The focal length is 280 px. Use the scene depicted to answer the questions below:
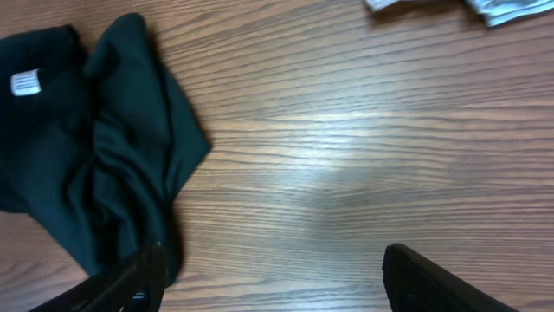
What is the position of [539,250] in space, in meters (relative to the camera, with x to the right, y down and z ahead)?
(0.221, 0.080, 0.232)

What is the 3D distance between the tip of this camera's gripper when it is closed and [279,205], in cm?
18.9

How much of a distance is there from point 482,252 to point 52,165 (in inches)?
15.62

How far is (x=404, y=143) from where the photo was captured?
0.258 m

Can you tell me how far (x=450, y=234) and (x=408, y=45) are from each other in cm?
17.5

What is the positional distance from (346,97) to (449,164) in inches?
4.32

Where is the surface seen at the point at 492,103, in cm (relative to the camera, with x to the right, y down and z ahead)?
(18.9, -4.4, 24.2)

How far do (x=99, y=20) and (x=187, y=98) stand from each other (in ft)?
0.519

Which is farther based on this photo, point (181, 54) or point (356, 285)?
point (181, 54)

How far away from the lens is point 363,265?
26.4 cm

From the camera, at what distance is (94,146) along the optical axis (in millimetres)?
280

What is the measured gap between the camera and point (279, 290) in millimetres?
282

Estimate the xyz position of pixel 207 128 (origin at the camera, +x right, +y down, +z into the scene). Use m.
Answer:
(-0.072, -0.028, 0.303)

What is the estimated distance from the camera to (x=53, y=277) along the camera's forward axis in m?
0.345

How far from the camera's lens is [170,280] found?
29.6cm

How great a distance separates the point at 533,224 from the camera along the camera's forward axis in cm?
23.3

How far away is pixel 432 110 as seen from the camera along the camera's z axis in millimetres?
253

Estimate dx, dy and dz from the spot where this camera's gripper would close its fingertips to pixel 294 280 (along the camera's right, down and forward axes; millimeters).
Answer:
(20, 90, 183)

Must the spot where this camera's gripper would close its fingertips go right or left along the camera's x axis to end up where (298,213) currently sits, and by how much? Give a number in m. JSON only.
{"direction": "right", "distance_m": 0.024}

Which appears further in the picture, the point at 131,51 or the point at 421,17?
the point at 131,51

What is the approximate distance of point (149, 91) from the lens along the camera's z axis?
29.9cm

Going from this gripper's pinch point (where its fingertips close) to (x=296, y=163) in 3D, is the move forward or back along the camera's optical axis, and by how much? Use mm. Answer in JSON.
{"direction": "forward", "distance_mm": 185}

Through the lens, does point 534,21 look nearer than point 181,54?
Yes

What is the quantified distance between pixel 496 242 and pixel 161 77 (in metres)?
0.358

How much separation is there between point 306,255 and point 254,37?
0.747ft
